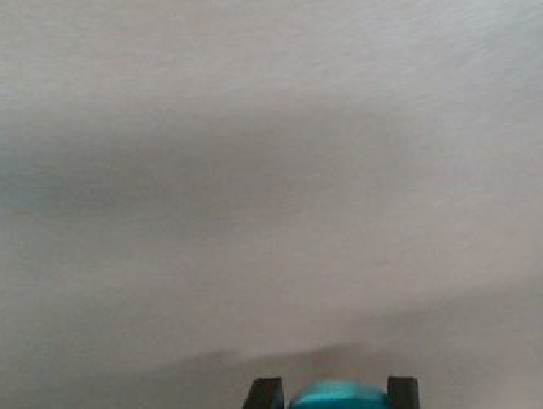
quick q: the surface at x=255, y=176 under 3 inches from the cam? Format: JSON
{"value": false}
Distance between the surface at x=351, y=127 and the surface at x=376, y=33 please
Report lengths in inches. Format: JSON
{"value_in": 1.1}
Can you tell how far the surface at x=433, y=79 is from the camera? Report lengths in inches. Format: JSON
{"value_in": 7.0}
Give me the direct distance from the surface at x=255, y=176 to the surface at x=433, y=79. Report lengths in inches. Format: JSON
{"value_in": 2.3}
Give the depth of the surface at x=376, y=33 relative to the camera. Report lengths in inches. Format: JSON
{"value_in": 6.9}
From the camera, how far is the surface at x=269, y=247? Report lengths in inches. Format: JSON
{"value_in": 7.4}
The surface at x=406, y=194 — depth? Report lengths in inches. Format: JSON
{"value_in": 7.2}
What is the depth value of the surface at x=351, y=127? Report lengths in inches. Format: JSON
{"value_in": 7.1}
